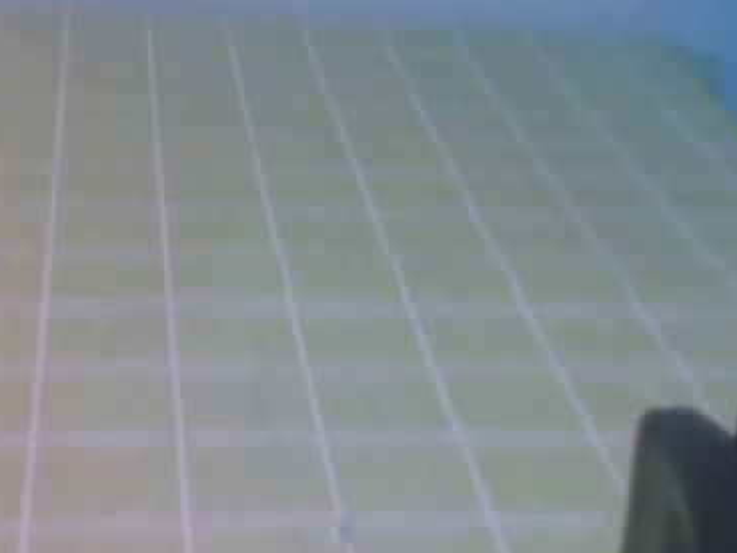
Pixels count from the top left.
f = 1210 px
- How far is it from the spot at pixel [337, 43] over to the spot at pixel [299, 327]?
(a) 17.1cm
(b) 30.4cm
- b
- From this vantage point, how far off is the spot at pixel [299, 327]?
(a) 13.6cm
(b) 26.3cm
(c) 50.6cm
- c
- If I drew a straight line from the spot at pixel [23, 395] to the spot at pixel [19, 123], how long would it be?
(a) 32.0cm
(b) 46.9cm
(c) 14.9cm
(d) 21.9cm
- d
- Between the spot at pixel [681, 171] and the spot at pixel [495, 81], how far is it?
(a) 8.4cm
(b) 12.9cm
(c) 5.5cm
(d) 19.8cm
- b
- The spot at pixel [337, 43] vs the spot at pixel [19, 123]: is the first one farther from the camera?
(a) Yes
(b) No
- a
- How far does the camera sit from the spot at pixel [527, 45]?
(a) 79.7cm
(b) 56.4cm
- a
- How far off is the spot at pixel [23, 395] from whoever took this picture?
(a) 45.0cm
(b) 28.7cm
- a
